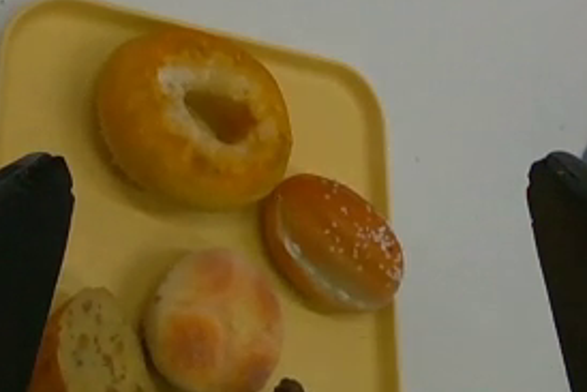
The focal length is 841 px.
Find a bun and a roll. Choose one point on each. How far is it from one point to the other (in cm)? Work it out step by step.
Bun: at (330, 238), depth: about 40.4 cm
Roll: at (213, 326), depth: about 34.9 cm
Gap across the image: about 5.5 cm
Depth gap = 40.4 - 34.9 = 5.5 cm
Total distance = sqrt(gap across the image^2 + depth gap^2) = sqrt(5.5^2 + 5.5^2) = 7.8 cm
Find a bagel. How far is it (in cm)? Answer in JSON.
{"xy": [193, 114], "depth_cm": 38.3}
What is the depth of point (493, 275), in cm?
52.4
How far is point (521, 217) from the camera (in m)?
0.558
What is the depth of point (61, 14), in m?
0.387
